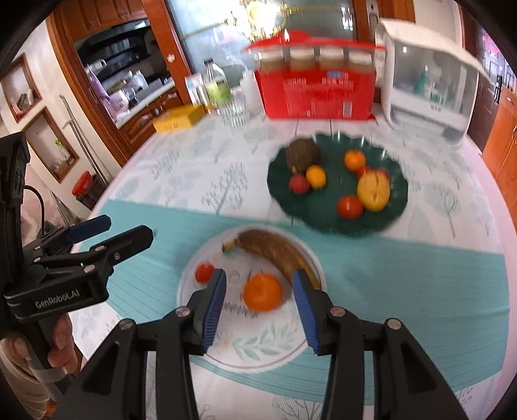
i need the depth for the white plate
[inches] 7.7
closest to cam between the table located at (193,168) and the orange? orange
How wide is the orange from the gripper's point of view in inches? 1.8
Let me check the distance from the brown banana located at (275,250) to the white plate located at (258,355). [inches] 5.2
